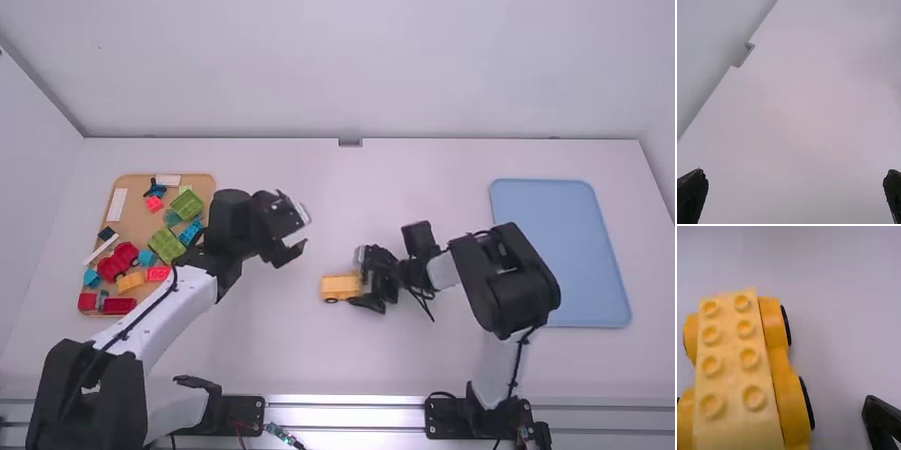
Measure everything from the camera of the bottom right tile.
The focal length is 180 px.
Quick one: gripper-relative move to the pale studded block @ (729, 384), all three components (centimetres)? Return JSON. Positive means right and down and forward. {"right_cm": -1.8, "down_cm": -2.4, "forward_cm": -1.2}
